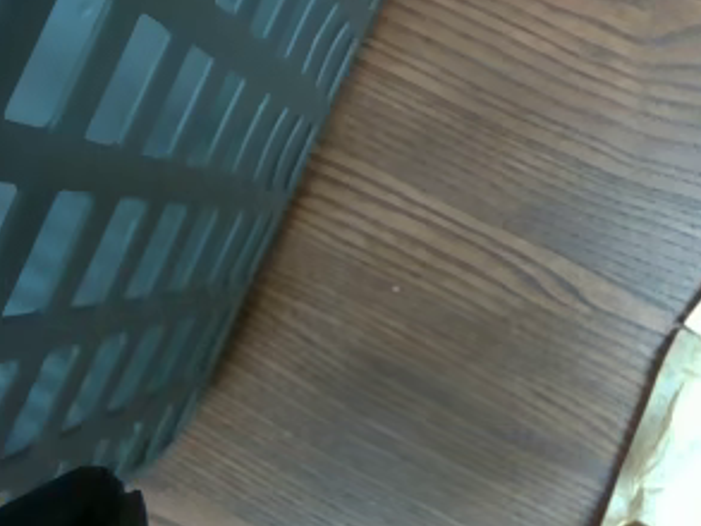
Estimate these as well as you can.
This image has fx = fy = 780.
Compare the depth of the surface at (695, 273) and the grey basket near (22, 120). Which is farther? Use a full sentence. -> Between the surface at (695, 273) and the grey basket near (22, 120), the greater distance from the camera belongs to the surface at (695, 273).
Measure the grey basket near (22, 120) to the surface at (312, 194), straight line. Answer in inches. Reply in plain English. -> Straight-line distance, the grey basket near (22, 120) to the surface at (312, 194): 7.9 in.
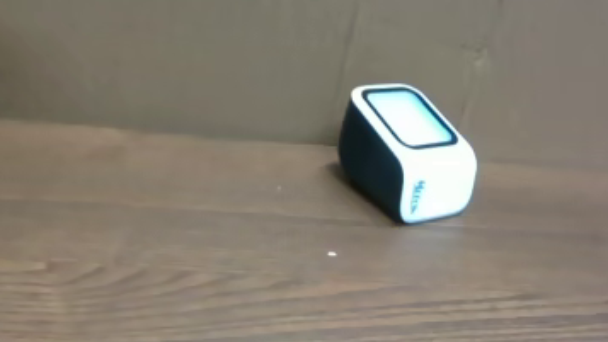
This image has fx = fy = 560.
Compare the depth of the surface at (419, 62) and the surface at (363, 91). Which is farther? Use a full sentence. -> Between the surface at (419, 62) and the surface at (363, 91), the greater distance from the camera belongs to the surface at (419, 62).
Measure the scanner near (407, 153) to the surface at (389, 244), straight line. Answer in inches. Reply in plain English. -> Straight-line distance, the scanner near (407, 153) to the surface at (389, 244): 3.2 in.
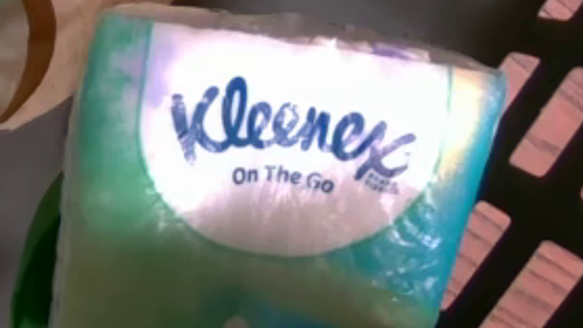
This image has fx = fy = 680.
Compare the depth of the surface at (531, 218) and the surface at (95, 193). Which is farther? Use a full sentence. -> Between the surface at (531, 218) and the surface at (95, 193), the greater distance from the camera belongs to the surface at (531, 218).
Measure the surface at (531, 218) to the surface at (103, 237), straight line. Answer in inches. Reply in plain English. -> Straight-line distance, the surface at (531, 218) to the surface at (103, 237): 4.1 in.
